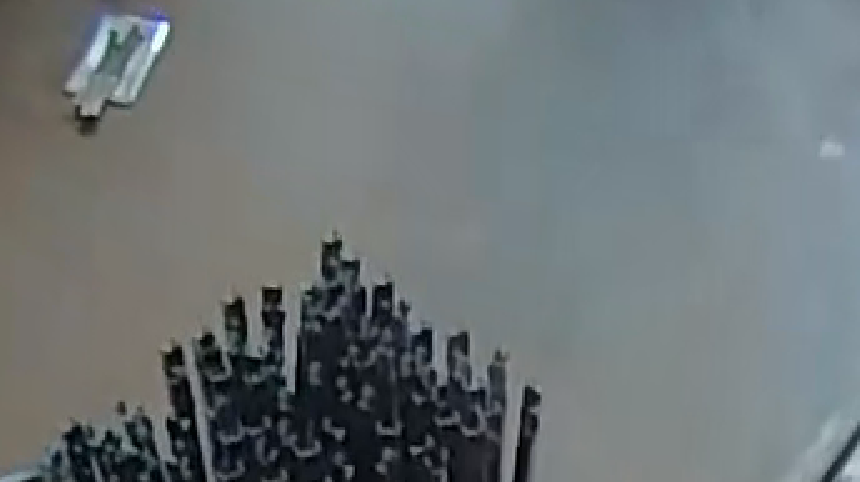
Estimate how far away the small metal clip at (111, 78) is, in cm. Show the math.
Endpoints: (144, 14), (81, 127)
Physical span ≈ 5.9 cm
Span in pixels = √((144 − 81)² + (127 − 14)²) = 129 px
Focal length ≈ 1500 px
Distance = focal length × physical span / span in pixels = 1500 × 5.9 / 129 = 68.6 cm
